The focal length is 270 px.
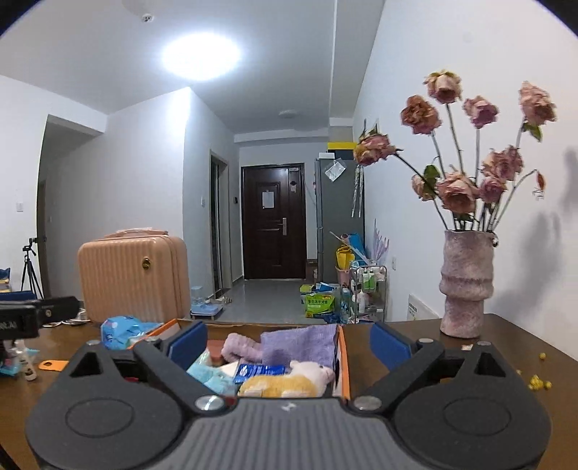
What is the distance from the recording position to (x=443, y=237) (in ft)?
3.38

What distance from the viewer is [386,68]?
1441 millimetres

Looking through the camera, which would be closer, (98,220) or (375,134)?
(375,134)

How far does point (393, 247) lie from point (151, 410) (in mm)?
1925

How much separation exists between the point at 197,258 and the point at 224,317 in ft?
2.65

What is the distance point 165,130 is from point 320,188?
1.93m

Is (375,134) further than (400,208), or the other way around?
(400,208)

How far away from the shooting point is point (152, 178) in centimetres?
264.3

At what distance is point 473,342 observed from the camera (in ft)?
1.51

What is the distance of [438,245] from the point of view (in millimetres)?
1085

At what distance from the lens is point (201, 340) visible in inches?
4.68

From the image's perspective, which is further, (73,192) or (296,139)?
(296,139)

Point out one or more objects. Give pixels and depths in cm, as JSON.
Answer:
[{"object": "purple cloth", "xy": [300, 344], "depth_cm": 42.4}]

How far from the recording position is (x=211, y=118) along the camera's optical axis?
10.739 feet

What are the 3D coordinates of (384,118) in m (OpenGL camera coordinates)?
(0.717, 1.090, -1.757)

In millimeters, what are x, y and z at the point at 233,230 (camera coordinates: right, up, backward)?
(-955, 509, -4428)

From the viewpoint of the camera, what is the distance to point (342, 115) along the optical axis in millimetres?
3286

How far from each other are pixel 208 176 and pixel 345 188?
1.81 metres
